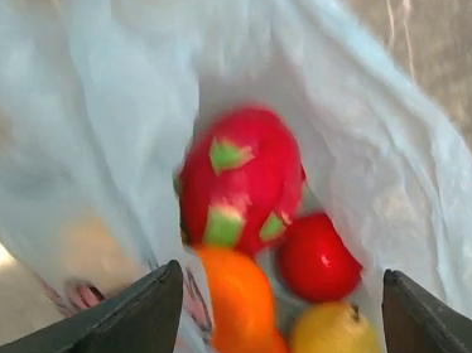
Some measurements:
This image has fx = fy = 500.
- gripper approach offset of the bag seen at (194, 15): 147 mm
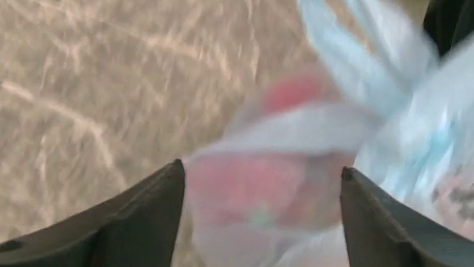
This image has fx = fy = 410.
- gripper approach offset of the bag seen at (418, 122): 61 mm
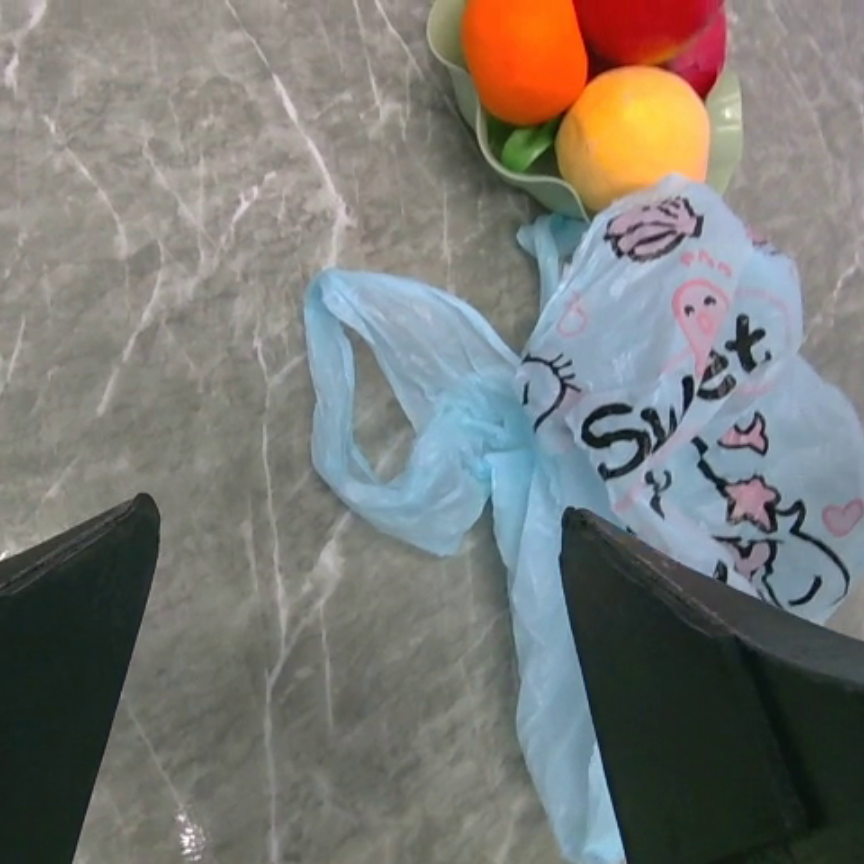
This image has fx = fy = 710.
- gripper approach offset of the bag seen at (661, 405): 92 mm
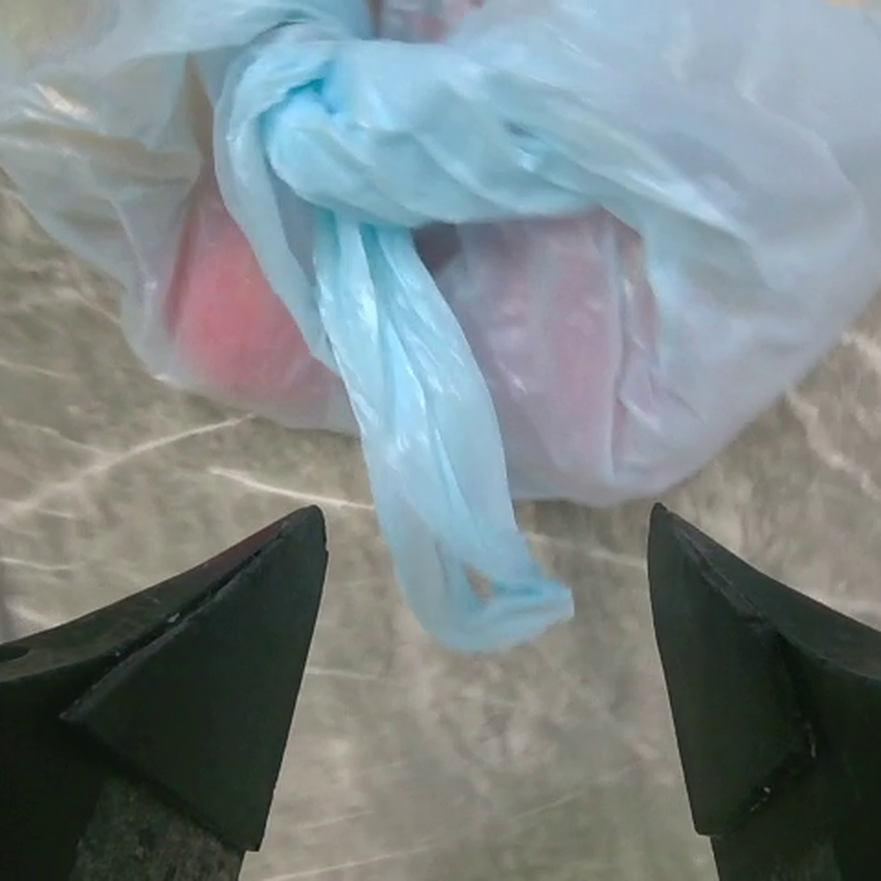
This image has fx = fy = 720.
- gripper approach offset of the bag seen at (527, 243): 58 mm
